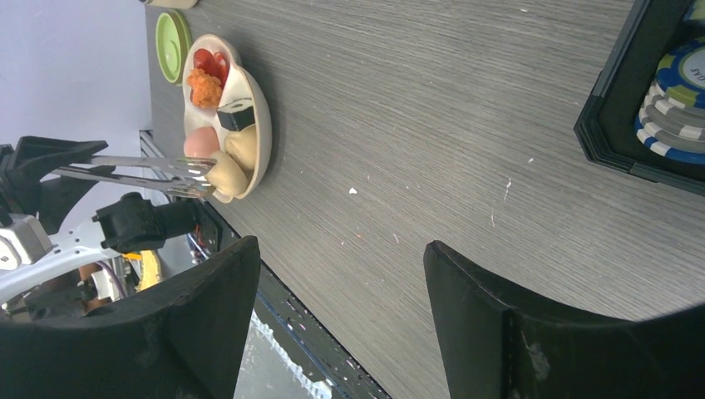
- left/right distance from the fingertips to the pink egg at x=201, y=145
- 0.185 m left
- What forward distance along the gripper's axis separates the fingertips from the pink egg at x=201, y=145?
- 0.274 m
